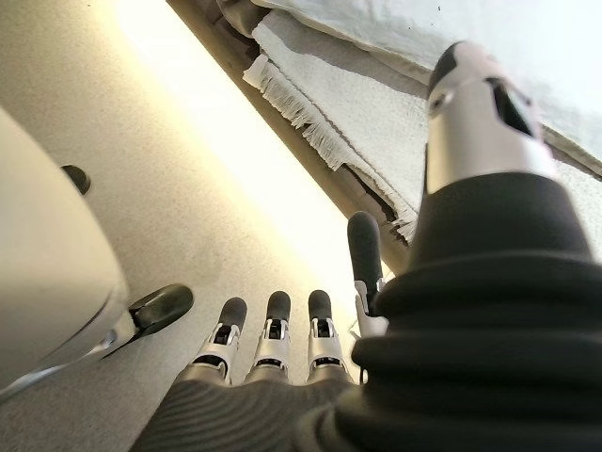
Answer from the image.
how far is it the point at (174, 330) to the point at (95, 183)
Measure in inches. 13.0 in
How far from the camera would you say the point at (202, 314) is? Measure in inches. 23.0 in
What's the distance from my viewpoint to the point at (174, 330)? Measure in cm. 56.1 cm
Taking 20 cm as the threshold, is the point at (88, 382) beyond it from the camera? yep
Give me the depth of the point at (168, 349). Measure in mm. 552 mm
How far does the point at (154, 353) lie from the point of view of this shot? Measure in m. 0.543 m
